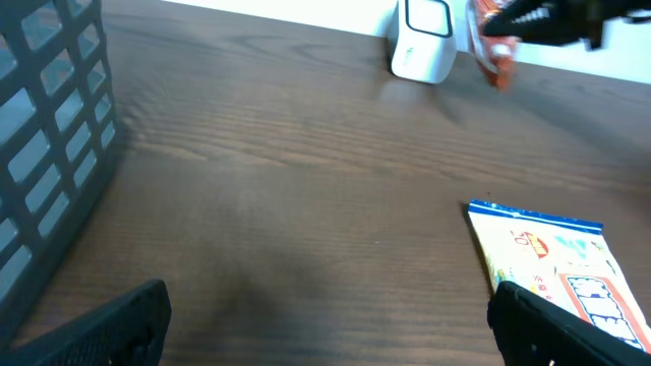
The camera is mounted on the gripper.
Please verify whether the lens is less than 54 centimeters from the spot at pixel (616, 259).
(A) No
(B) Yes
(B) Yes

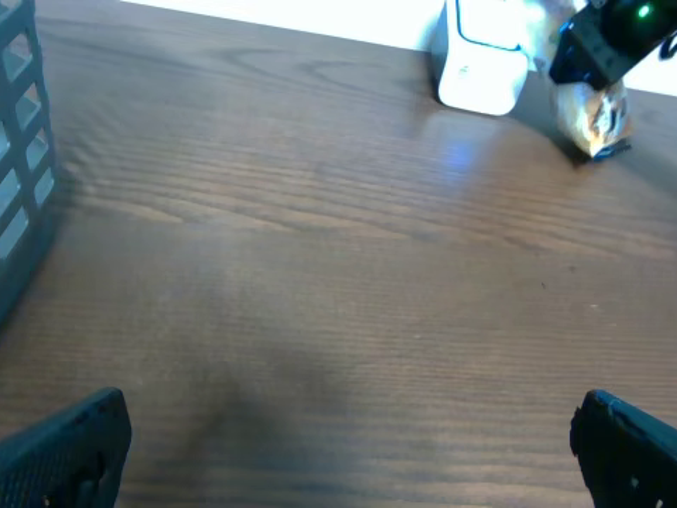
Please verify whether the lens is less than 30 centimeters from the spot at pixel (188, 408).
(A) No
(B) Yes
(B) Yes

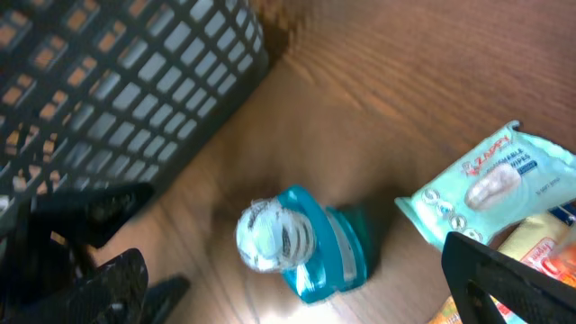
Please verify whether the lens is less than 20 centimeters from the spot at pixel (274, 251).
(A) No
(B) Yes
(B) Yes

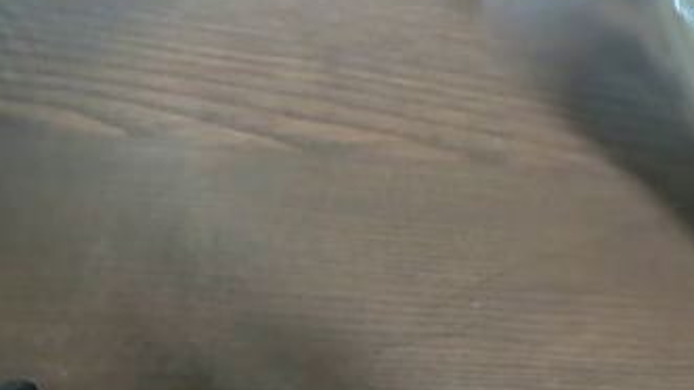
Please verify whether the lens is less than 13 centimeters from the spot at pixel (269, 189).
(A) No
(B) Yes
(A) No

